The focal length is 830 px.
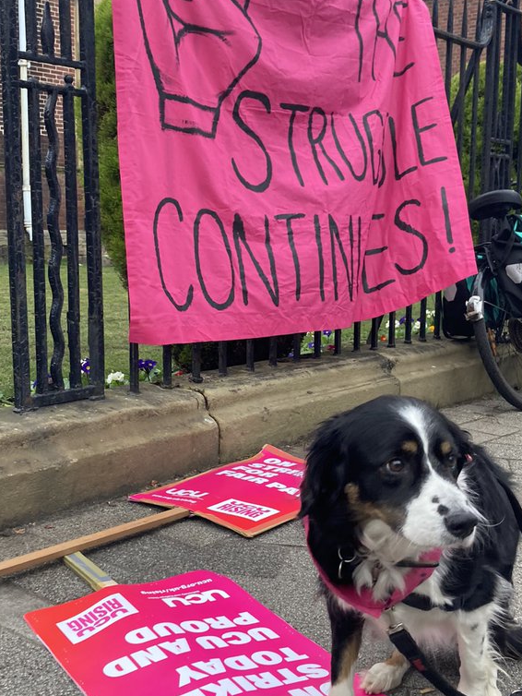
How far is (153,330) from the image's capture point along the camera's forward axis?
3.68 meters

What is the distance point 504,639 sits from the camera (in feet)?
7.79

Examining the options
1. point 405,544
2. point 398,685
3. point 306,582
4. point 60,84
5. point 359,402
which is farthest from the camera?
point 359,402

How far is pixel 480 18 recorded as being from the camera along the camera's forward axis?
19.3 feet

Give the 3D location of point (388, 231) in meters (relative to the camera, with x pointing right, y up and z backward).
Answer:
(0.76, 0.69, -4.94)

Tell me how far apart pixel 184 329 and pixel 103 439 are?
2.05ft

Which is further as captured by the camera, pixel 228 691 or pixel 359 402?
pixel 359 402

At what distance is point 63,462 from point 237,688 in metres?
1.50

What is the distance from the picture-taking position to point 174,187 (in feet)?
12.3

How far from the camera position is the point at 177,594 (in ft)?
8.95

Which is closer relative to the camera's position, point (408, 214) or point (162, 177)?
point (162, 177)

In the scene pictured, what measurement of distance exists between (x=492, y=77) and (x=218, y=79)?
2861mm

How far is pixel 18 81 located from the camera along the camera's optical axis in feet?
11.3

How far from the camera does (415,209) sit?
4969mm

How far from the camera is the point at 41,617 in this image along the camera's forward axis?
2.56 metres

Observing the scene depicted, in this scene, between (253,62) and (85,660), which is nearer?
(85,660)

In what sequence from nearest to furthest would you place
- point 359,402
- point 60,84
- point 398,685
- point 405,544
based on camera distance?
point 405,544 → point 398,685 → point 60,84 → point 359,402

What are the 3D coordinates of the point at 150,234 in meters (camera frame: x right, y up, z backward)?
(-0.48, 0.49, -3.65)

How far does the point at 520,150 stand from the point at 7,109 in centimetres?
420

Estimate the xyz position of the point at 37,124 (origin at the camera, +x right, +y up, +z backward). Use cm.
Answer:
(-97, 97, -363)

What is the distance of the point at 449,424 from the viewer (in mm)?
2087

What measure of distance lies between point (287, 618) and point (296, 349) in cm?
251

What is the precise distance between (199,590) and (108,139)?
2.49m
